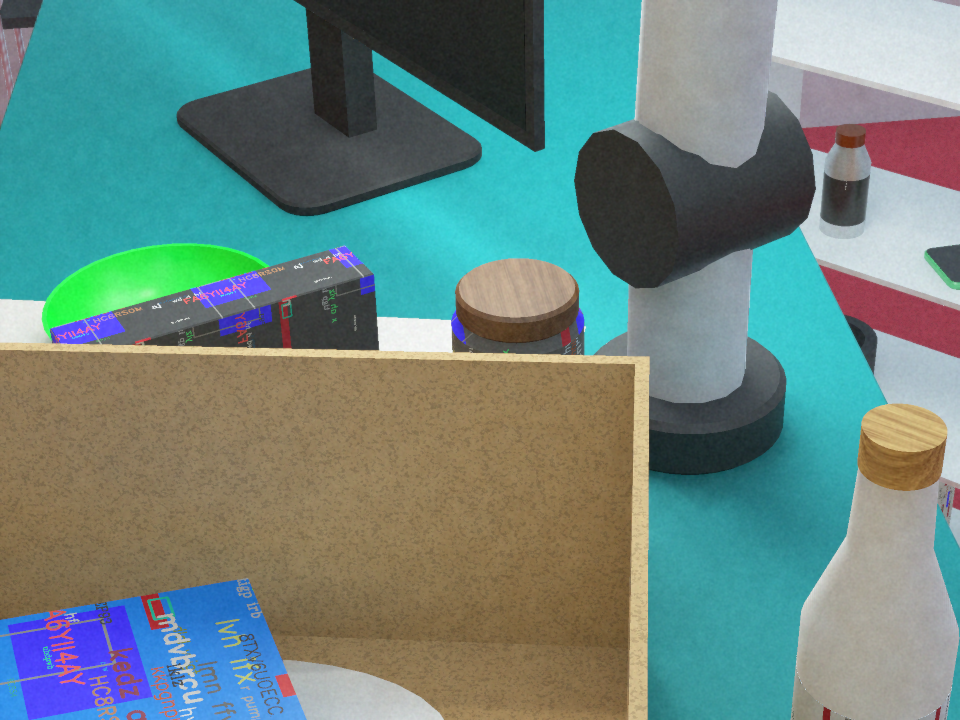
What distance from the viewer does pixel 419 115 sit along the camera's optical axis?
4.514 ft

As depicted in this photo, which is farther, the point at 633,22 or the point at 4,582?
the point at 633,22

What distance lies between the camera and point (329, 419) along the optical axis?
2.642 feet

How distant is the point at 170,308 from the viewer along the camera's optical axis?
0.980 meters

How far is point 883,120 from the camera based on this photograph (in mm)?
3479

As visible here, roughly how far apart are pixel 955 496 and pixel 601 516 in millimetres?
1753

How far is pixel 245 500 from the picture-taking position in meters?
0.835

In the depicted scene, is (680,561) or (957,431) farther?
(957,431)

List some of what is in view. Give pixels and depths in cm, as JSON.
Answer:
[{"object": "monitor", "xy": [388, 132], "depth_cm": 135.2}]

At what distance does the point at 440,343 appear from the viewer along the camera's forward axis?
1.112m

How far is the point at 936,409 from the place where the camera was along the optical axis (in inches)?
75.39

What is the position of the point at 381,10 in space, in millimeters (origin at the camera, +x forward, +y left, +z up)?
(1212, 68, 241)

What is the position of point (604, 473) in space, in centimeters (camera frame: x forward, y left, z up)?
(80.9, -5.7, -5.2)

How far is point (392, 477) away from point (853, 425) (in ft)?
1.086

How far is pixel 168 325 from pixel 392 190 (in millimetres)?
354

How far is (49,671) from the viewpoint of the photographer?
75.3cm

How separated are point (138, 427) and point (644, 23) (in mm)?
323

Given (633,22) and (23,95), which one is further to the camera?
(633,22)
